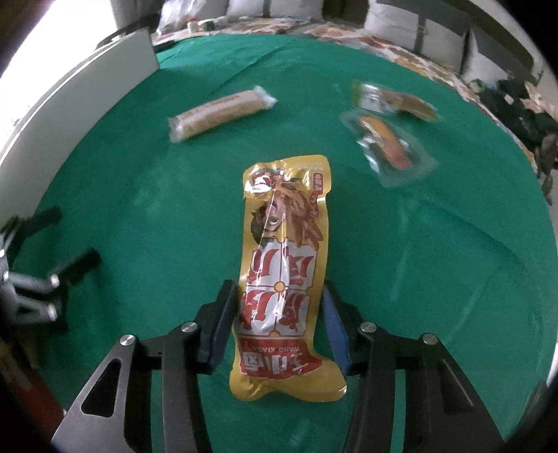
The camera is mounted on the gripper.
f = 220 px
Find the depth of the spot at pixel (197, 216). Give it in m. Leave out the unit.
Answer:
0.15
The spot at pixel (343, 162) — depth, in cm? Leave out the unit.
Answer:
17
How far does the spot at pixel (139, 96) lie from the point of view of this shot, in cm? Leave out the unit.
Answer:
24
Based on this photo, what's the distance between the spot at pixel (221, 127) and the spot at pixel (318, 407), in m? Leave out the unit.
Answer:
0.24
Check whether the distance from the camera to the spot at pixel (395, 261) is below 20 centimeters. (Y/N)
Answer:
Y.
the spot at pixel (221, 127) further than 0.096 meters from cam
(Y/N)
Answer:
Y.
